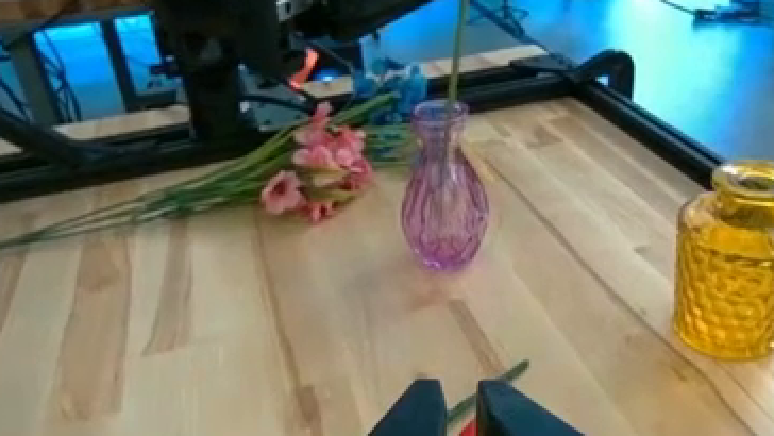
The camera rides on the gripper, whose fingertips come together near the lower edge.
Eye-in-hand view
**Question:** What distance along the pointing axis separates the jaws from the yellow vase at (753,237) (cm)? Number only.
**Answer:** 24.3

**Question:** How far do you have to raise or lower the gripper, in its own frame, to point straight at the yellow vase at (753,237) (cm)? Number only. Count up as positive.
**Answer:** -3.9

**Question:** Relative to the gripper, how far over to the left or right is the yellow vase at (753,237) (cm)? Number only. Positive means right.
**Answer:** 16.5

